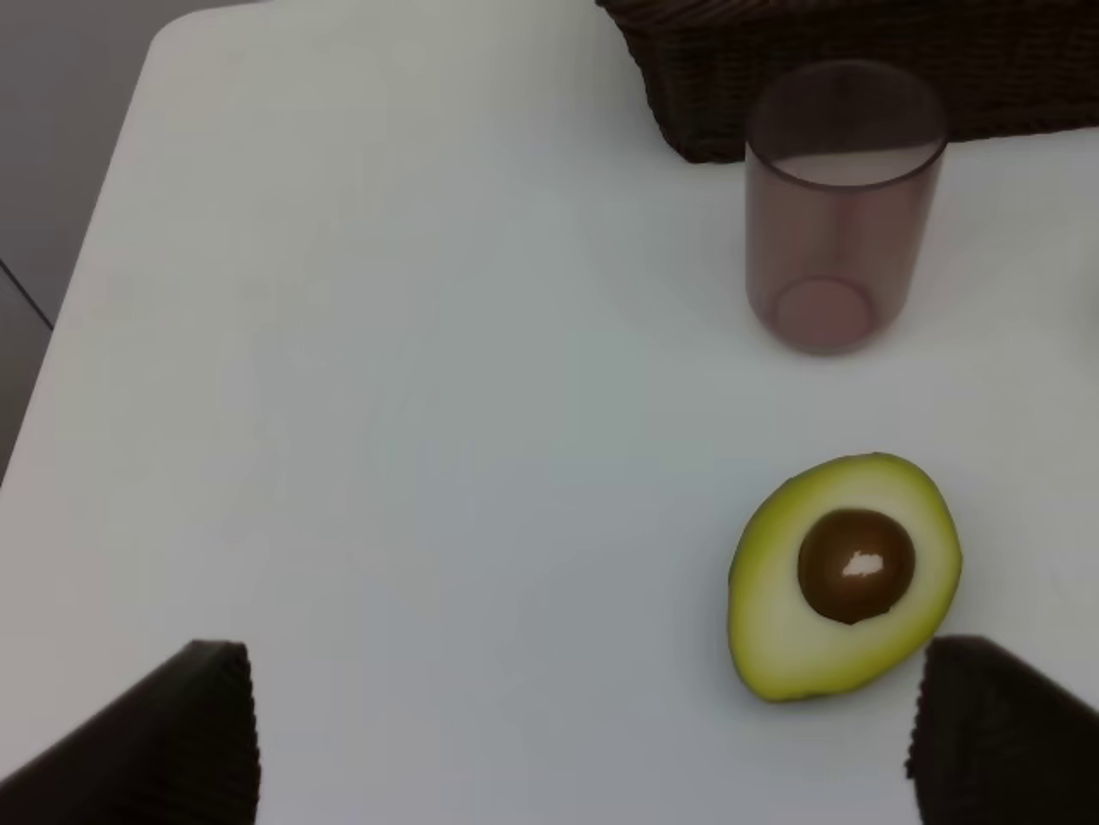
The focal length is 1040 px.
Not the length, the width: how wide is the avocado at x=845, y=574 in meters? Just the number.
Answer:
0.065
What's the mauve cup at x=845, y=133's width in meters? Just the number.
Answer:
0.055
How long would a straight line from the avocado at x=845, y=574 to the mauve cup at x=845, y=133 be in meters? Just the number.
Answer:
0.137
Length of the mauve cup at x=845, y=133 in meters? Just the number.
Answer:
0.101
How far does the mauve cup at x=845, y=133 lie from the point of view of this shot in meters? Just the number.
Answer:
0.326
